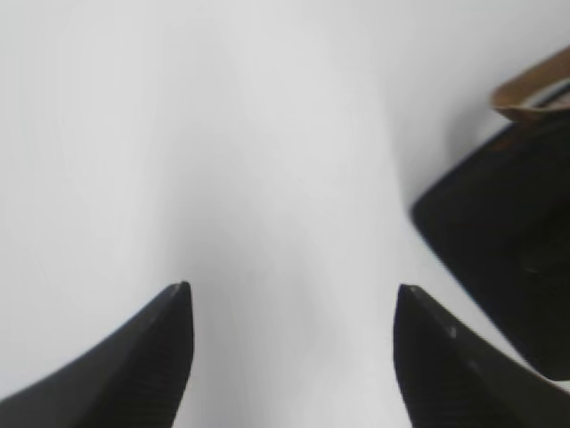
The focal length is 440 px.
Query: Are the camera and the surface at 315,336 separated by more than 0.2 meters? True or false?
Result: true
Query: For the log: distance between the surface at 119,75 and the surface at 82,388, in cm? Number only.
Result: 37.6
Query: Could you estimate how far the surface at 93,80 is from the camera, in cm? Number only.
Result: 39.8
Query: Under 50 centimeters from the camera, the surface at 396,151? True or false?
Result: true
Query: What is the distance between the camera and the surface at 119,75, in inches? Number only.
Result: 15.7
